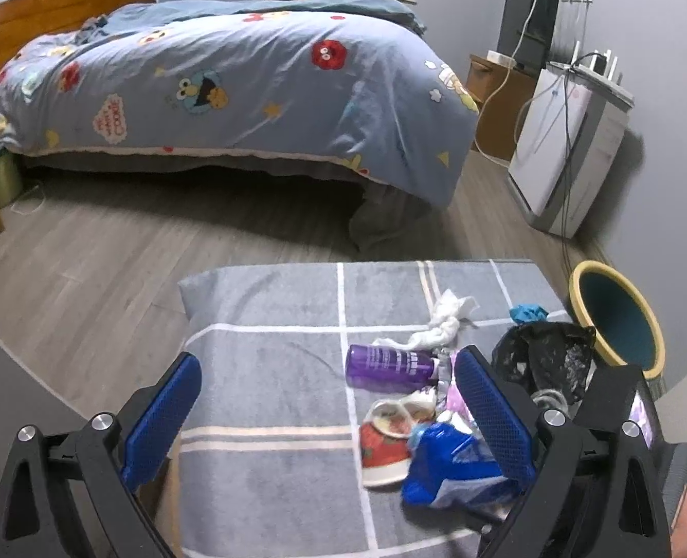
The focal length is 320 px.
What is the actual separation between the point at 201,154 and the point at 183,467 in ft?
2.389

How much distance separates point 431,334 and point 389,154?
42.6 centimetres

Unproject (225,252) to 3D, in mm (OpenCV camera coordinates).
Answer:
(-287, -64, 733)

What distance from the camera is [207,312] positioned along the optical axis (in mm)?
345

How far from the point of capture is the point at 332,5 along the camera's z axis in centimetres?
60.0

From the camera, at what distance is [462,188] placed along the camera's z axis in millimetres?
1128

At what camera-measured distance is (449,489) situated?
0.187 m

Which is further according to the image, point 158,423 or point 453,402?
point 453,402

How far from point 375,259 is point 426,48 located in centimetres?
53.9

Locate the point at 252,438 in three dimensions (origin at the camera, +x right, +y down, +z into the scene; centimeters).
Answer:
(-8.2, 14.7, 25.6)

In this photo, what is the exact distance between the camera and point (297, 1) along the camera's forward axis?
0.637 meters

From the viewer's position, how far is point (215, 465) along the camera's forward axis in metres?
0.230

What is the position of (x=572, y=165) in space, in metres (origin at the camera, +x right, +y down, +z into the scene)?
(0.781, -0.371, 0.813)

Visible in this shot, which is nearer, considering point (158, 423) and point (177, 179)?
point (158, 423)

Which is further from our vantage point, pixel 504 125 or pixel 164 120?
pixel 504 125

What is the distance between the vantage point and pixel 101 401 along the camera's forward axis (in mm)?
427

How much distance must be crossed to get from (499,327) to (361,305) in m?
0.190

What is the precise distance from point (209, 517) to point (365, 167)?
645mm

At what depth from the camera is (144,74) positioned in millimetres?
575

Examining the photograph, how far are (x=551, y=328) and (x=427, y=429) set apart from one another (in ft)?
0.707

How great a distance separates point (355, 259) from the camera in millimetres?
772

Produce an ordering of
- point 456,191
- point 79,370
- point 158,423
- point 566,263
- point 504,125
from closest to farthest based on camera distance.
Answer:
point 158,423
point 79,370
point 566,263
point 456,191
point 504,125

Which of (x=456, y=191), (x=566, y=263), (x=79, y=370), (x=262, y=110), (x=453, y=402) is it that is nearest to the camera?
(x=453, y=402)
